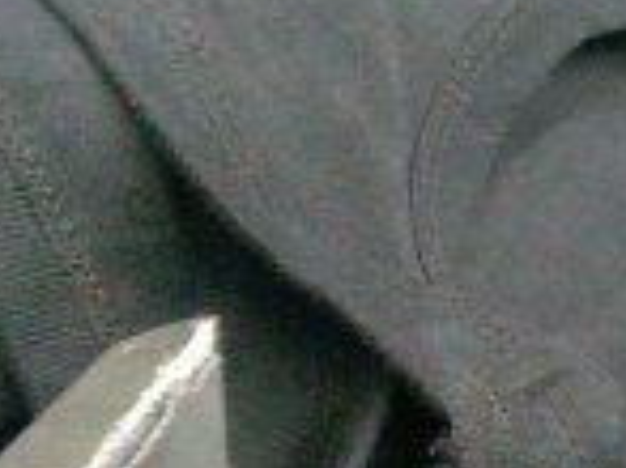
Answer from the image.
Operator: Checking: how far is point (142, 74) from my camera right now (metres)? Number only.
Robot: 0.128
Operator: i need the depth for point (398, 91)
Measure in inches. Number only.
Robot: 5.9
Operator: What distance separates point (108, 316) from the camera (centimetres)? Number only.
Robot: 11.4
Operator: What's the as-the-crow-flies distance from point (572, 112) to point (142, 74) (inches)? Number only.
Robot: 3.6
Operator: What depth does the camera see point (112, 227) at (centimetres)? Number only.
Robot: 12.4
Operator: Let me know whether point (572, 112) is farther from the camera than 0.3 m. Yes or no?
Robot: no
